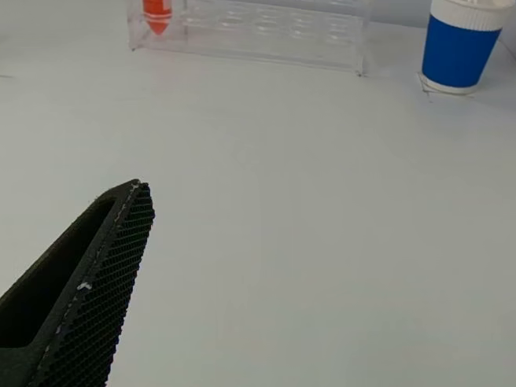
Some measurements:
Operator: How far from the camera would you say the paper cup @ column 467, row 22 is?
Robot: 45.8 cm
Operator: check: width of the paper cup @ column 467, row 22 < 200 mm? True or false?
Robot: true
